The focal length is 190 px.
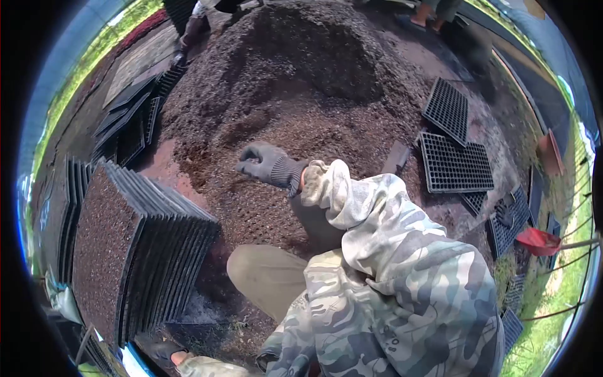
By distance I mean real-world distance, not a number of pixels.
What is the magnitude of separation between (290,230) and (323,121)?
47.0cm

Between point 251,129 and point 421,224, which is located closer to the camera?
point 421,224

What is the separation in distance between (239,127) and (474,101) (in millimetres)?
1610

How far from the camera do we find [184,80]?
78.2 cm

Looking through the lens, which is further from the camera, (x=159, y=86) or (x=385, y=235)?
(x=159, y=86)

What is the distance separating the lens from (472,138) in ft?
2.91

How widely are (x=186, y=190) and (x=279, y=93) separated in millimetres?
607

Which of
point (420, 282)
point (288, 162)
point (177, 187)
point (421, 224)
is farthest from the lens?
point (177, 187)

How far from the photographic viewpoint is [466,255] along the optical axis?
12.9cm

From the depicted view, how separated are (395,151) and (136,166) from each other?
136.6 cm

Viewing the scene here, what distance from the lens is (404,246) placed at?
0.641ft

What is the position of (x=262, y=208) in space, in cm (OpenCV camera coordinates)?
(-19.8, 7.2, 73.9)

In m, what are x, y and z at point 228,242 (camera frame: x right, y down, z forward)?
(-0.340, 0.211, 0.709)

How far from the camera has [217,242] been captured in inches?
28.23

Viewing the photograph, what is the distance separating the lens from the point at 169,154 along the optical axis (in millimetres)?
802

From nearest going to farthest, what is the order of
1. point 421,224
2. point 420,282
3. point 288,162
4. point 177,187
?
point 420,282, point 421,224, point 288,162, point 177,187

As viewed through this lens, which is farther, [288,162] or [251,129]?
[251,129]

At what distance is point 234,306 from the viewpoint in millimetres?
667

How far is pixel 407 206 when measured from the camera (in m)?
0.28

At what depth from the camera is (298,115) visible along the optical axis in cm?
78.8

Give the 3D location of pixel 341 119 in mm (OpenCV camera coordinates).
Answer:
(125, -312, 819)

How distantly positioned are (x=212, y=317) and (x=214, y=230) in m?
0.42

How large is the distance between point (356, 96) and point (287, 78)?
30.9 centimetres
